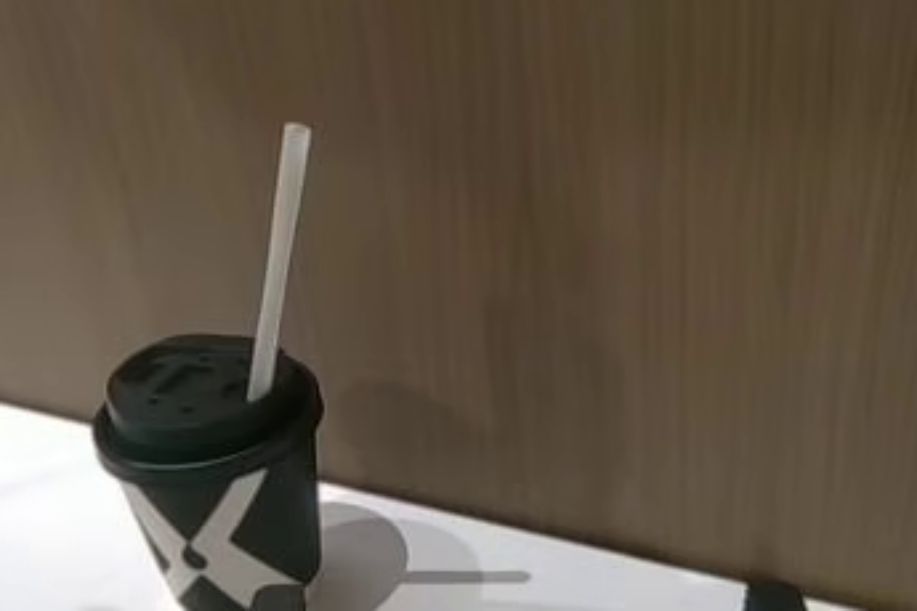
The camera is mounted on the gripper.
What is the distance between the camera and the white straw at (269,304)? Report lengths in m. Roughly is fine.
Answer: Approximately 0.37 meters.
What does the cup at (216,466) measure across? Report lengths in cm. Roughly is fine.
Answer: 8 centimeters
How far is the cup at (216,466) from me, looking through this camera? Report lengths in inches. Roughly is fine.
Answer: It's about 15 inches away.
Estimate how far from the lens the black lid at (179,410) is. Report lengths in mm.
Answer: Approximately 391 millimeters.
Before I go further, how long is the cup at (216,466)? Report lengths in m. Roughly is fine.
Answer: That's around 0.11 meters.
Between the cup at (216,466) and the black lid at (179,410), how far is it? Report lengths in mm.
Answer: ~28 millimeters
